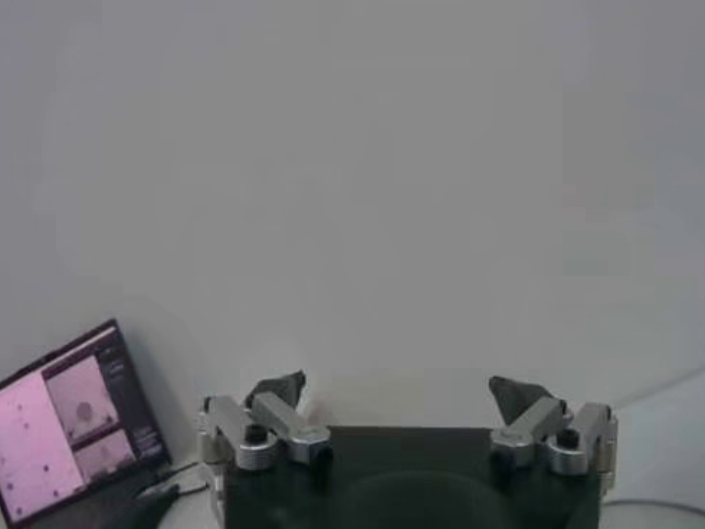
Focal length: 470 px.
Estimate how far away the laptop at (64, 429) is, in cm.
80.6
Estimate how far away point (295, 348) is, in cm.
74.9
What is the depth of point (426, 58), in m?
0.642
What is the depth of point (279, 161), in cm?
70.3
